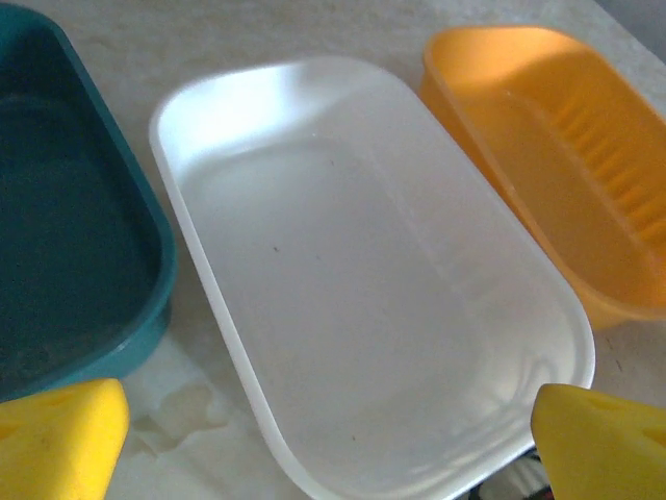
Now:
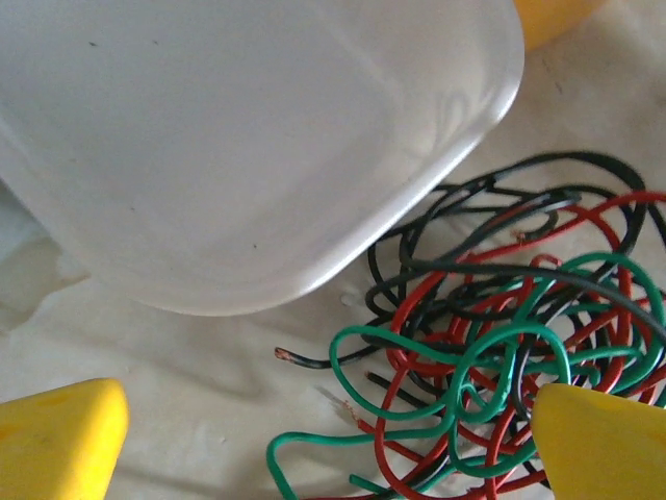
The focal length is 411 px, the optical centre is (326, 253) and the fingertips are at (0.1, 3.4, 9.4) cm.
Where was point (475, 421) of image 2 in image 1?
out of view
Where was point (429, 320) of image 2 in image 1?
out of view
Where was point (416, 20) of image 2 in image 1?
[514, 293]
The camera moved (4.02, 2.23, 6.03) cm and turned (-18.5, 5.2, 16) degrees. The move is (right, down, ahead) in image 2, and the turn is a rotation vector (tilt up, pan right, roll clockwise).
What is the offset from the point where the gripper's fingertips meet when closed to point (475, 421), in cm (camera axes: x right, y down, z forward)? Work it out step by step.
Same point in image 1: out of view, so can't triangulate
Depth by eye ≈ 12.9 cm
Right of the camera = (x - centre x) × depth / focal length = (475 - 326) × 12.9 / 411 = 4.7 cm
Down from the camera = (y - centre y) × depth / focal length = (421 - 253) × 12.9 / 411 = 5.3 cm
Offset = (right, down, depth) - fingertips = (4.7, 5.3, 12.9) - (0.1, 3.4, 9.4) = (4.6, 1.9, 3.5) cm
Would the fingertips close on that exact spot? no
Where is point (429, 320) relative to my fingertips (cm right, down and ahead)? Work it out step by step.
Same point in image 1: out of view, so can't triangulate
Depth by eye ≈ 16.5 cm
Right of the camera = (x - centre x) × depth / focal length = (429 - 326) × 16.5 / 411 = 4.1 cm
Down from the camera = (y - centre y) × depth / focal length = (320 - 253) × 16.5 / 411 = 2.7 cm
Offset = (right, down, depth) - fingertips = (4.1, 2.7, 16.5) - (0.1, 3.4, 9.4) = (4.0, -0.7, 7.1) cm
Would the fingertips close on that exact spot? no
